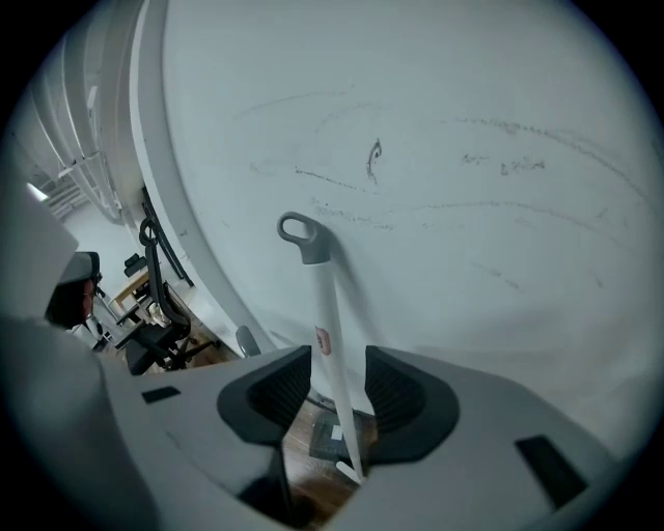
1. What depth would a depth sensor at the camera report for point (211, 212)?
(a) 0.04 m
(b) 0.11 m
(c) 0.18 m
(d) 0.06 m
c
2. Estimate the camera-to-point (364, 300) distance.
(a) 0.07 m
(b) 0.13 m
b
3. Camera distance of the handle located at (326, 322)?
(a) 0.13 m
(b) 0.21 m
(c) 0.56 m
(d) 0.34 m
a
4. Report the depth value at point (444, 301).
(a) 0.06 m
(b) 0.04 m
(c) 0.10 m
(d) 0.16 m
c
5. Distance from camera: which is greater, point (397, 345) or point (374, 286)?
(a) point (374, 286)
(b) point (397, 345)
b
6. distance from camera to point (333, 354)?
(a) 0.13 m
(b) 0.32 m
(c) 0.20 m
a
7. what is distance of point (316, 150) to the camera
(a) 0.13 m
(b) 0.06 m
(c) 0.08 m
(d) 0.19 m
c
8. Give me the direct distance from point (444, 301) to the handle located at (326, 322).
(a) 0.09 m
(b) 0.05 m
a
